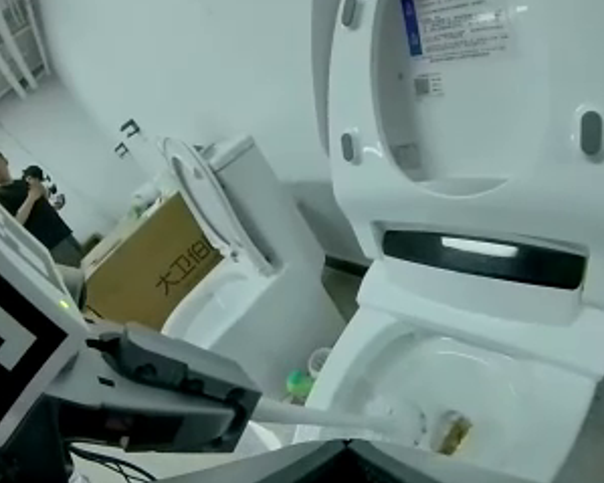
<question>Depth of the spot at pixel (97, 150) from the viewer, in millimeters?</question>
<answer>3817 mm</answer>
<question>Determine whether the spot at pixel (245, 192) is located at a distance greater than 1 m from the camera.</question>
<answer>nope</answer>
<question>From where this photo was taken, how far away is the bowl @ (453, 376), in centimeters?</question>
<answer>50.4 cm</answer>
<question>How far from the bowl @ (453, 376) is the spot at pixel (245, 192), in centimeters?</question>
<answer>61.8 cm</answer>
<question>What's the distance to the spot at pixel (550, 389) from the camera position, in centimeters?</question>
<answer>28.5 cm</answer>
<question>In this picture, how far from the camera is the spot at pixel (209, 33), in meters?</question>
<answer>0.866 m</answer>
